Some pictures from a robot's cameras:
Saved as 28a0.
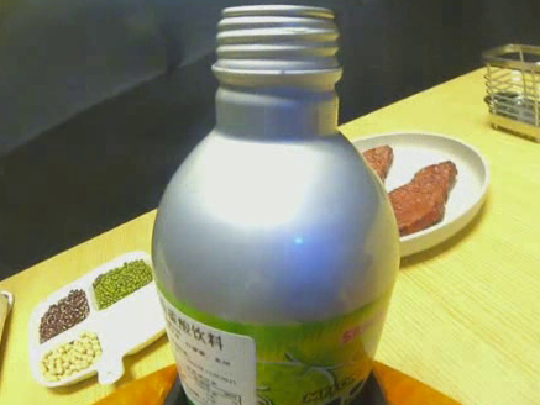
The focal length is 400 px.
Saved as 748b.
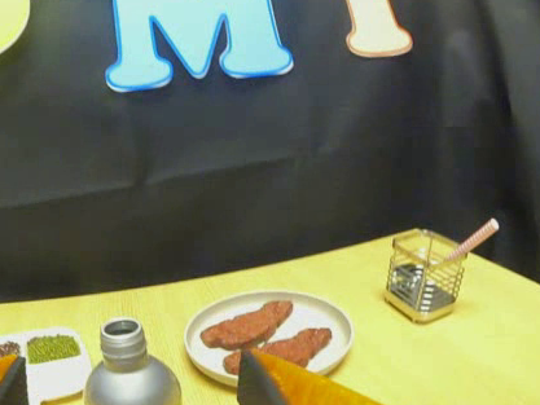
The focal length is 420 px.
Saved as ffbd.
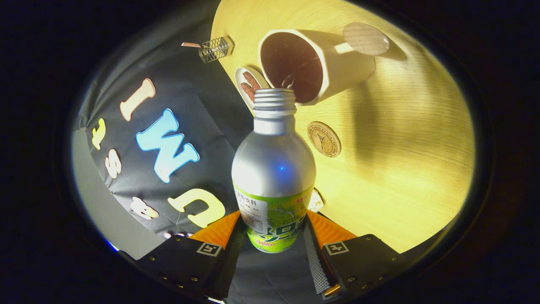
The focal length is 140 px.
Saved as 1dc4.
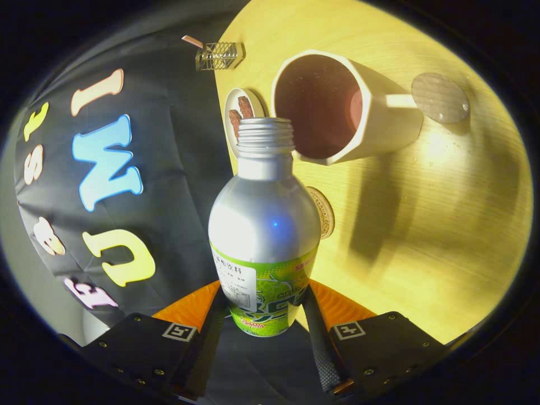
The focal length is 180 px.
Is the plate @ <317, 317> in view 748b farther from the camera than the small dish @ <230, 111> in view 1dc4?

yes

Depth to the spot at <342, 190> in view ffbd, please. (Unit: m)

approximately 0.354 m

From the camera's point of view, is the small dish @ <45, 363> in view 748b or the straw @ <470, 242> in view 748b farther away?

the straw

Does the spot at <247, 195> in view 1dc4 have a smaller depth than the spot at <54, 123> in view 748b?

yes

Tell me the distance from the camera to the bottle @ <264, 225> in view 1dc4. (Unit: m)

approximately 0.077 m

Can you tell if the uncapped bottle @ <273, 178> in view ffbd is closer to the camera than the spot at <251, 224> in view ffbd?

yes

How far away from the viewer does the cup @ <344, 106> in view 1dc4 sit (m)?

approximately 0.138 m

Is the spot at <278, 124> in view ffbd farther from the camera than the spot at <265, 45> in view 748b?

no

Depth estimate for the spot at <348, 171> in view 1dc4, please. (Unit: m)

approximately 0.214 m

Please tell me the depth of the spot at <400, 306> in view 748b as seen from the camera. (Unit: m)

approximately 0.509 m

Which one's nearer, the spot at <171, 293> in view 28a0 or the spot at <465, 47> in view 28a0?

the spot at <171, 293> in view 28a0

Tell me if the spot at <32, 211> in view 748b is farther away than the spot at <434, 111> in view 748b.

no

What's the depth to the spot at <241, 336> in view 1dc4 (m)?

approximately 0.658 m

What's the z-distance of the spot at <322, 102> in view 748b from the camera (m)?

approximately 0.742 m

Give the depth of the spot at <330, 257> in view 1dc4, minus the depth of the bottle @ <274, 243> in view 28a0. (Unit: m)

0.217 m

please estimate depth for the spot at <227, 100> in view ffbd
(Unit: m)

approximately 0.589 m

